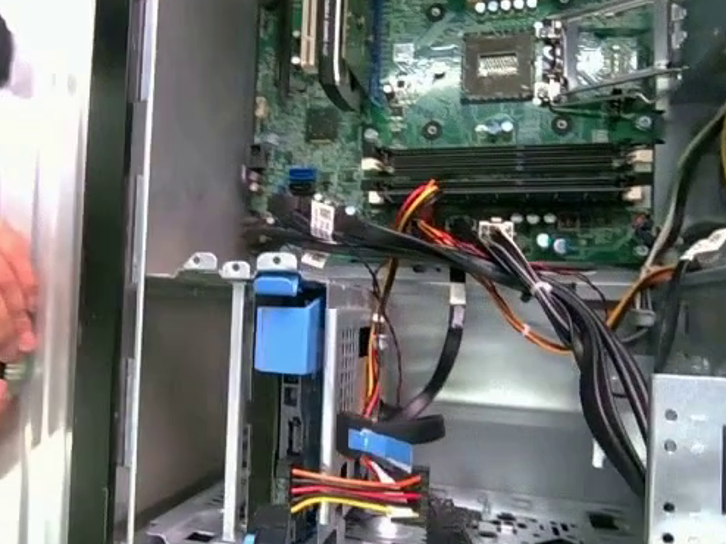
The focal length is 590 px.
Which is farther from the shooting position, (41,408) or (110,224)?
(41,408)

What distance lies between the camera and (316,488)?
22.4 centimetres

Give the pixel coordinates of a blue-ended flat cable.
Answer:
[376, 452]

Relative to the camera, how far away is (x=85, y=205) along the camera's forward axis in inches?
9.30

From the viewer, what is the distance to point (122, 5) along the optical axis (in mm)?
238

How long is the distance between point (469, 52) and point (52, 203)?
1.089 feet

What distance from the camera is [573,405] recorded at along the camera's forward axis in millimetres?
353

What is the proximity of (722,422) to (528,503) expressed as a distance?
7.30 inches

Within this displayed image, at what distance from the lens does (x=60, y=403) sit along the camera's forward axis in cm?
43.4

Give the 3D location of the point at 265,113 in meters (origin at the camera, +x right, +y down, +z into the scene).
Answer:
(-0.065, -0.105, 0.388)

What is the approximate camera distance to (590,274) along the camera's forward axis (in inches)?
13.62

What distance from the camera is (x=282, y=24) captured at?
38.6cm

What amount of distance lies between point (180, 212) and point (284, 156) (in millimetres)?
101

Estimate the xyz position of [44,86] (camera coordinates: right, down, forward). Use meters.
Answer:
(-0.257, -0.151, 0.457)

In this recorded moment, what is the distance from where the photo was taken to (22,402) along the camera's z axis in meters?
0.442

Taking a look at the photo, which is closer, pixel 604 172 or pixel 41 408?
pixel 604 172

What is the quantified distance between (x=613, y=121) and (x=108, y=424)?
12.11 inches
